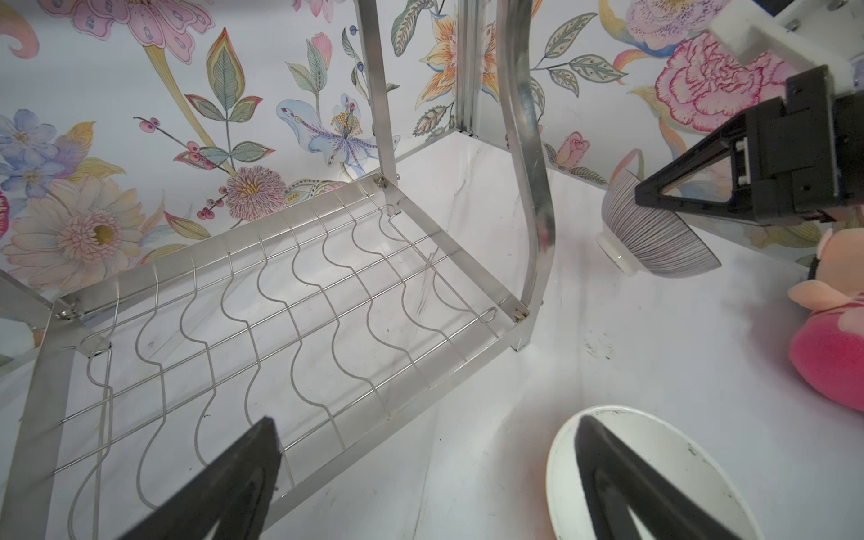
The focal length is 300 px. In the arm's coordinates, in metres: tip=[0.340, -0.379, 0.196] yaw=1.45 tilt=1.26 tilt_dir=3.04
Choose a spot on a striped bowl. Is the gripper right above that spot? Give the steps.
Striped bowl: pixel (655, 239)
Spot straight below the gripper: (436, 528)
Gap right in the picture ≈ 0.190 m
Gap up in the picture ≈ 0.159 m
Picture right, in the arm's axes = (cos(yaw), sin(yaw)) = (cos(1.45), sin(1.45)) = (0.121, 0.993)
Picture up, in the arm's axes = (-sin(yaw), cos(yaw)) = (-0.993, 0.121)
Move = gap right × picture right + gap up × picture up = 0.190 × (0.121, 0.993) + 0.159 × (-0.993, 0.121) = (-0.135, 0.208) m
New position = tip + move = (0.340, -0.379) + (-0.135, 0.208) = (0.205, -0.171) m
Distance to move = √((-0.135)² + 0.208²) = 0.248 m
Lined up (within 0.02 m)? 0.248 ≥ 0.02, so no
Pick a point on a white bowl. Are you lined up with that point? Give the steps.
White bowl: pixel (678, 448)
Spot straight below the gripper: (436, 528)
Gap right in the picture ≈ 0.169 m
Gap up in the picture ≈ 0.032 m
Picture right, in the arm's axes = (cos(yaw), sin(yaw)) = (cos(1.45), sin(1.45)) = (0.121, 0.993)
Picture up, in the arm's axes = (-sin(yaw), cos(yaw)) = (-0.993, 0.121)
Move = gap right × picture right + gap up × picture up = 0.169 × (0.121, 0.993) + 0.032 × (-0.993, 0.121) = (-0.011, 0.172) m
New position = tip + move = (0.340, -0.379) + (-0.011, 0.172) = (0.329, -0.207) m
Distance to move = √((-0.011)² + 0.172²) = 0.172 m
Lined up (within 0.02 m)? 0.172 ≥ 0.02, so no
